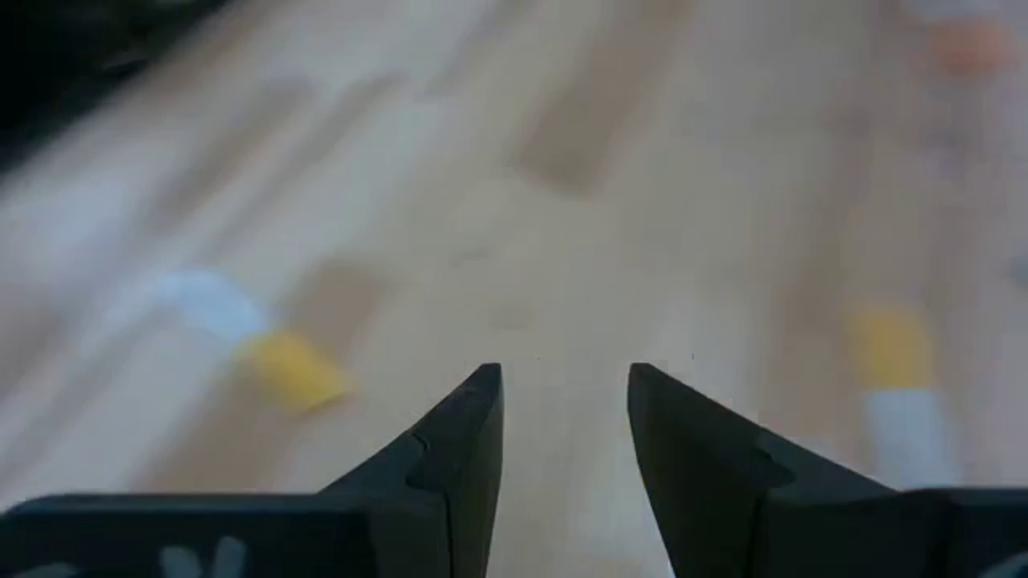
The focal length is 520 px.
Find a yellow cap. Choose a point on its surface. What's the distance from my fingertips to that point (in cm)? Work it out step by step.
Where the fingertips would meet: at (566, 380), depth ≈ 10.9 cm
Yellow cap: at (294, 368), depth ≈ 19.6 cm
Forward = object depth − fingertip depth = 19.6 − 10.9 = 8.7 cm
Right of the fingertips ≈ -9.4 cm
Down from the fingertips ≈ 1.0 cm
Total distance = √(forward² + right² + down²) = √(8.7² + (-9.4)² + 1.0²) = 12.8 cm
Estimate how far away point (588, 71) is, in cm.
27.9
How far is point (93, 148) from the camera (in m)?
0.24
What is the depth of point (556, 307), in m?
0.21
